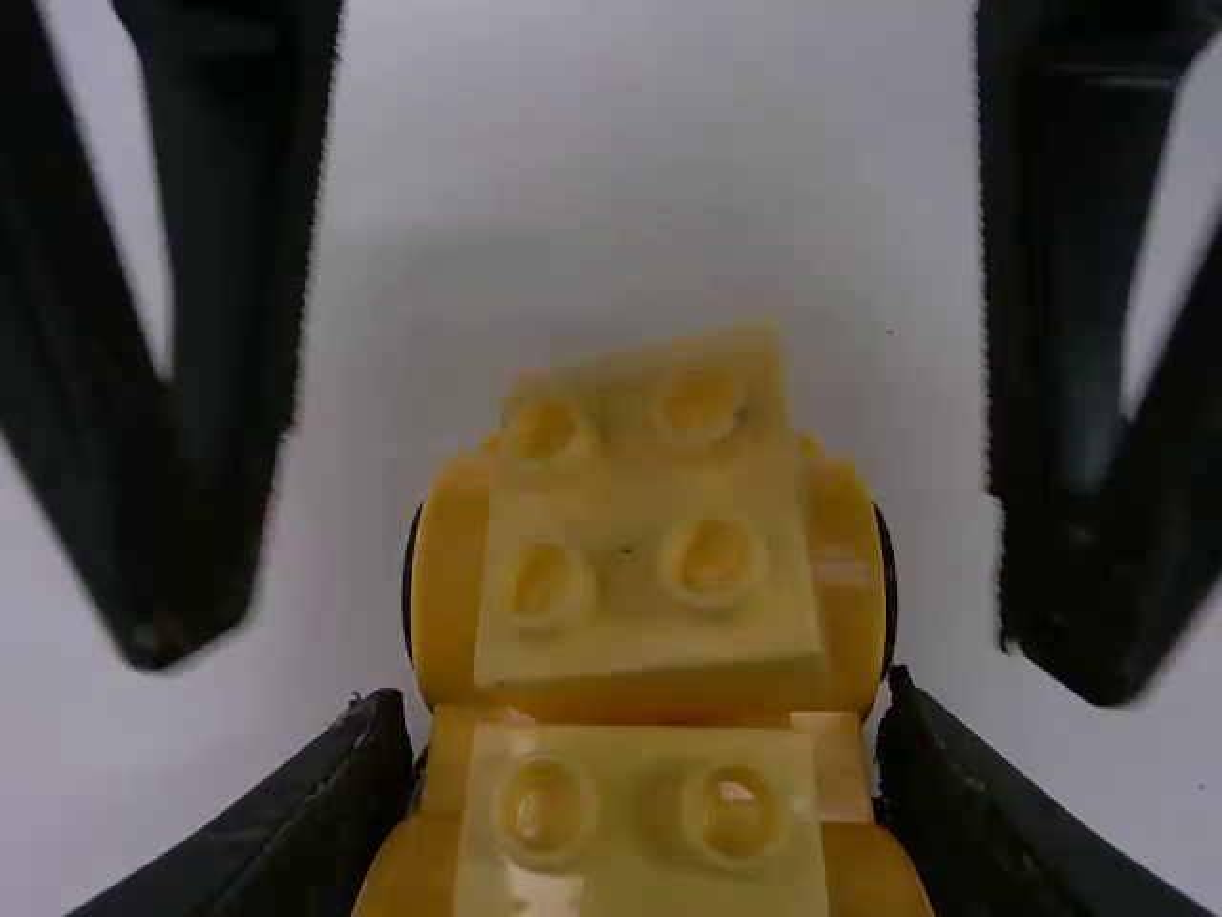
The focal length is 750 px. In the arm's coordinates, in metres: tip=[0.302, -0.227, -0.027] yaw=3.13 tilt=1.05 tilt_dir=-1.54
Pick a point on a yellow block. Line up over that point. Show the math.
Yellow block: pixel (587, 820)
Going straight down, the gripper lands at: (631, 736)
Error right in the image: about -0.001 m
Error up in the image: about -0.014 m
Image right, in the arm's axes = (cos(yaw), sin(yaw)) = (cos(3.13), sin(3.13)) = (-1.000, 0.012)
Image up, in the arm's axes = (-sin(yaw), cos(yaw)) = (-0.012, -1.000)
Move = error right * image right + error up * image up = -0.001 * (-1.000, 0.012) + (-0.014) * (-0.012, -1.000) = (0.001, 0.014) m
Goal = tip + move = (0.302, -0.227) + (0.001, 0.014) = (0.303, -0.213) m
Length of the move = sqrt(0.001^2 + 0.014^2) = 0.014 m
Lined up already (within 0.02 m)? 0.014 < 0.02, so yes
